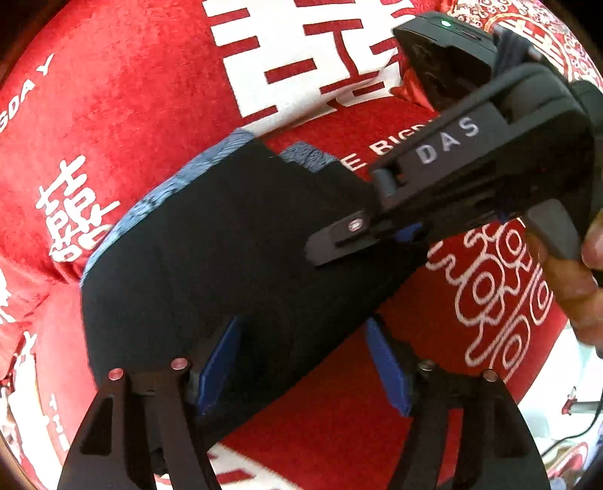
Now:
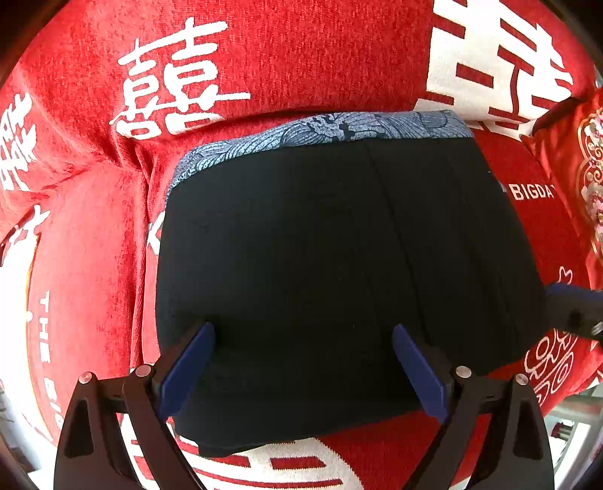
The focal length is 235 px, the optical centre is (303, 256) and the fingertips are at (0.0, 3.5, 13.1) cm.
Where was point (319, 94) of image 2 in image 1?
[160, 176]
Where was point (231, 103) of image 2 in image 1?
[111, 212]
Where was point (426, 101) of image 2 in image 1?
[246, 126]
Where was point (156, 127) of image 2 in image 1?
[77, 249]
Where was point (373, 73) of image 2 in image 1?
[188, 135]
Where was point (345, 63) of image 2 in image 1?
[165, 142]
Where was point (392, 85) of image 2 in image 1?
[207, 134]
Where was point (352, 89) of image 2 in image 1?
[180, 158]
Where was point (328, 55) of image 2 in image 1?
[151, 143]
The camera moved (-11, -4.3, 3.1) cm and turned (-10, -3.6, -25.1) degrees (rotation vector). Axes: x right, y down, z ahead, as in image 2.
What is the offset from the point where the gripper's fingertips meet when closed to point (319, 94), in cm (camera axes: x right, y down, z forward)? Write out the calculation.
In image 1: (160, 176)
Lens distortion: too large to triangulate
Depth ≈ 18.7 cm
Right of the camera ≈ 1.5 cm
Down from the camera ≈ -15.6 cm
Offset = (right, down, depth) − fingertips = (1.5, -15.6, 18.7) − (0.0, 3.5, 13.1) = (1.5, -19.1, 5.6) cm
If I closed now, would that point be between the fingertips? no
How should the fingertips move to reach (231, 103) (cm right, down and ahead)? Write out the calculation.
In image 1: (111, 212)
Lens distortion: too large to triangulate
Depth ≈ 18.2 cm
Right of the camera ≈ -6.9 cm
Down from the camera ≈ -14.7 cm
Offset = (right, down, depth) − fingertips = (-6.9, -14.7, 18.2) − (0.0, 3.5, 13.1) = (-6.9, -18.2, 5.1) cm
If I closed now, would that point be between the fingertips? no
